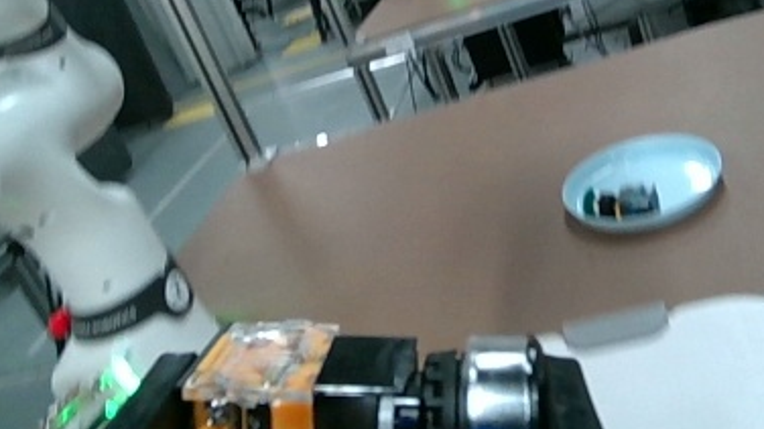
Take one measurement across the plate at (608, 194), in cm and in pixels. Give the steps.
Physical size ~ 17.7 cm
Edges: (564, 195), (719, 173)
Size in the image = sqrt((719 - 564)**2 + (195 - 173)**2) = 157 px
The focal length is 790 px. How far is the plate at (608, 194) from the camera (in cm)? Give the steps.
Distance from the camera = focal length * physical size / size in the image = 790 * 17.7 / 157 = 89.1 cm
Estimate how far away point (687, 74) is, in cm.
117.3
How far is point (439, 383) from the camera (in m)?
0.144
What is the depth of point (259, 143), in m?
1.478
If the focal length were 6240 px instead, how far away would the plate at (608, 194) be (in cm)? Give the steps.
Distance from the camera = focal length * physical size / size in the image = 6240 * 17.7 / 157 = 703.5 cm
